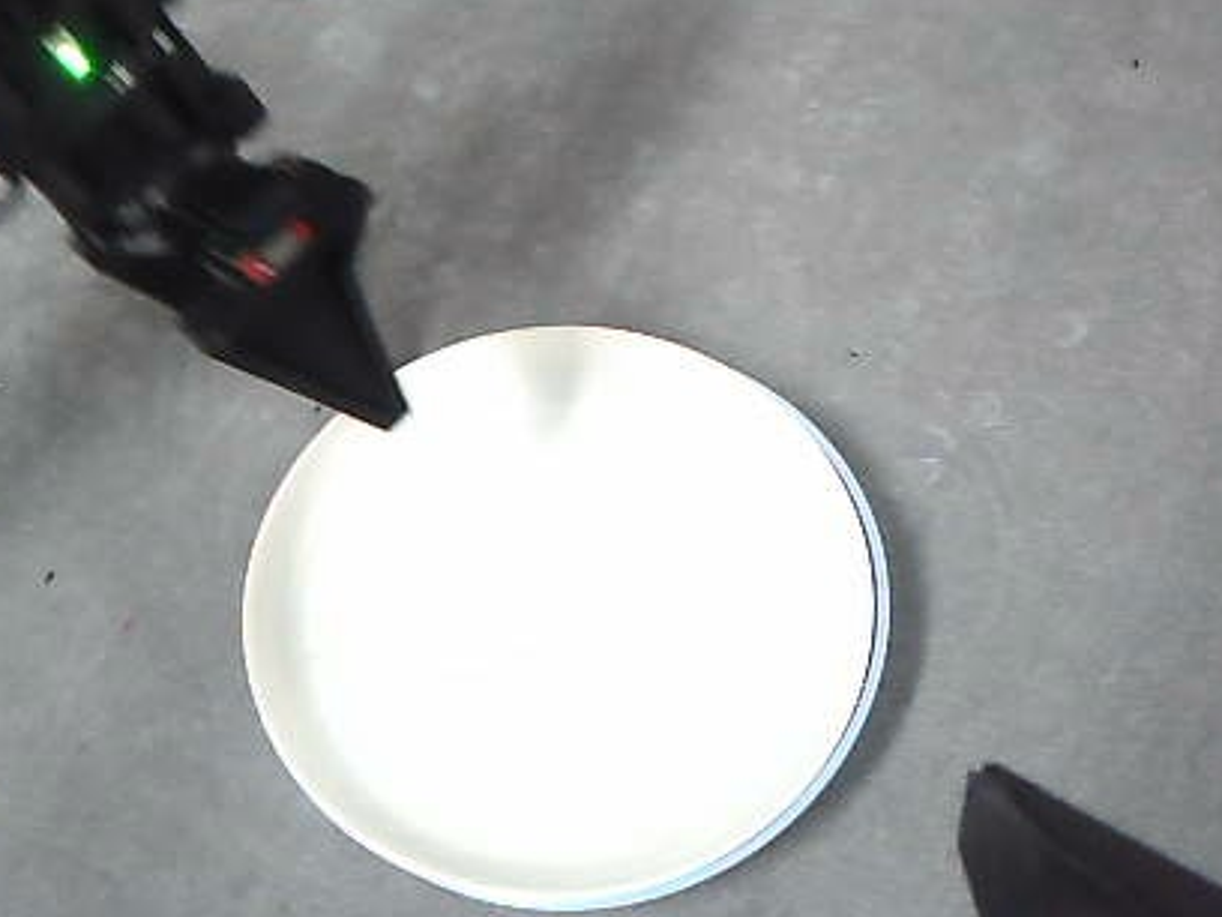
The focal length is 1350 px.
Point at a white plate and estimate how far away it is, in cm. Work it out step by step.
Pixel: (564, 618)
Edge pixels: (278, 487), (848, 746)
Size in the image = √((848 − 278)² + (746 − 487)²) = 626 px
Physical size ≈ 21.5 cm
Depth = focal length × physical size / size in the image = 1350 × 21.5 / 626 = 46.4 cm
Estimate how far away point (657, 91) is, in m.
0.567
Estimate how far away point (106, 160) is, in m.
0.345
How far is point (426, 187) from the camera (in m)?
0.572
